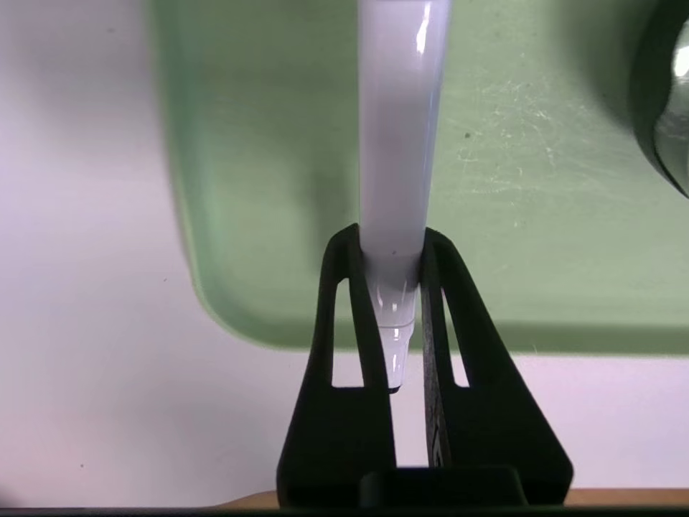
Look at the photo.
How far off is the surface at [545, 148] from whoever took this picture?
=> It's 149 millimetres away.
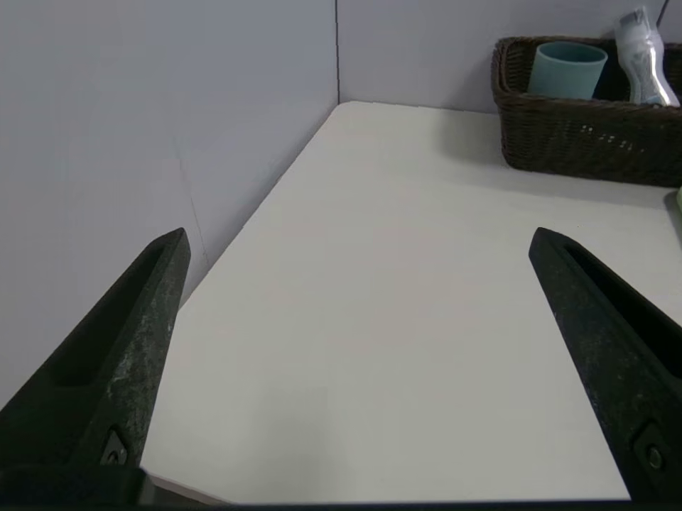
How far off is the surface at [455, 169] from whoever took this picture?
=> It's 550 millimetres away.
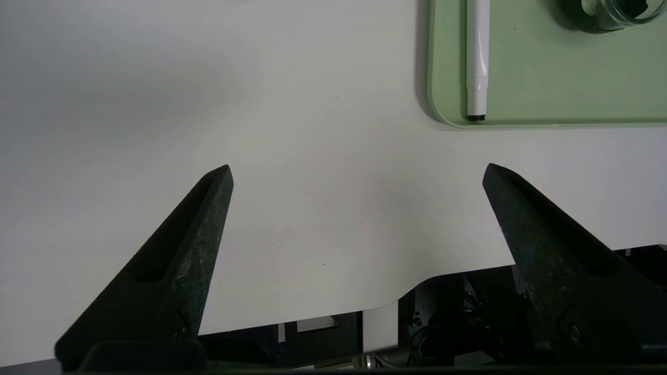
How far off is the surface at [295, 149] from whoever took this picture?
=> It's 277 millimetres away.
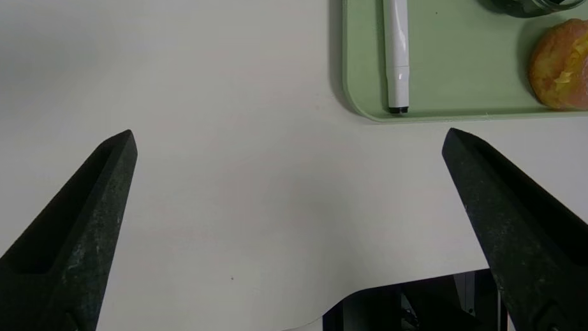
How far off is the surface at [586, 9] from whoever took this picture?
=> It's 397 millimetres away.
